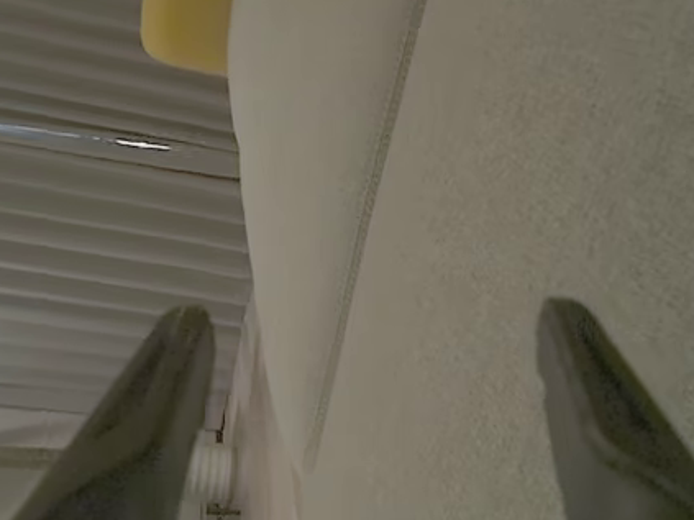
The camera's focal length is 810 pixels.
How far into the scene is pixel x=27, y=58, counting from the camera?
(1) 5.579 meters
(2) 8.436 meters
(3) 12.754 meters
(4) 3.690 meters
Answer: 4
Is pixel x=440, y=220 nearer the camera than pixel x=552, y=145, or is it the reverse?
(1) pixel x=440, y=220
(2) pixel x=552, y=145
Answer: 2
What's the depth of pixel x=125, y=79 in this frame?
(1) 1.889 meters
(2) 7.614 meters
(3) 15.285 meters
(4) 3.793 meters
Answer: 4
